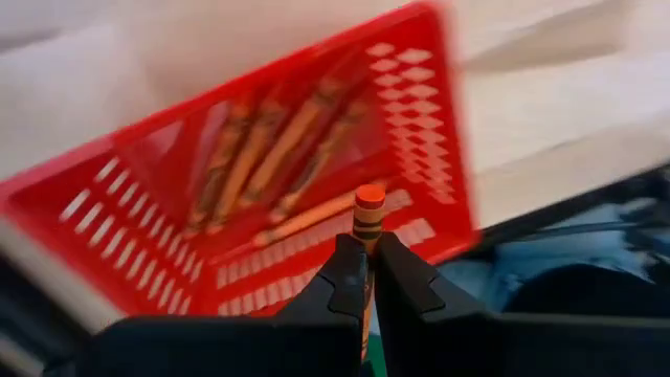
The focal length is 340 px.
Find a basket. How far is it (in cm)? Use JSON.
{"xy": [157, 179], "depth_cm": 17.0}
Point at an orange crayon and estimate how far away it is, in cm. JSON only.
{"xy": [369, 214], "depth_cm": 9.2}
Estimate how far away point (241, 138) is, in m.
0.17
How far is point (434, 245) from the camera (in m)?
0.17
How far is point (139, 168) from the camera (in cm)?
16.4
